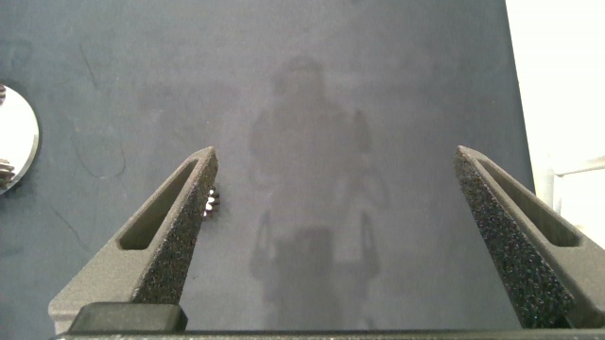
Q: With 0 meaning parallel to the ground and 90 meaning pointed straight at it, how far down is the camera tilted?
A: 80 deg
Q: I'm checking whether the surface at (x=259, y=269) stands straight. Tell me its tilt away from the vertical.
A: 90 deg
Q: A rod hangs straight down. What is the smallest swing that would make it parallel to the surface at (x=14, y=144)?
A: 86 deg
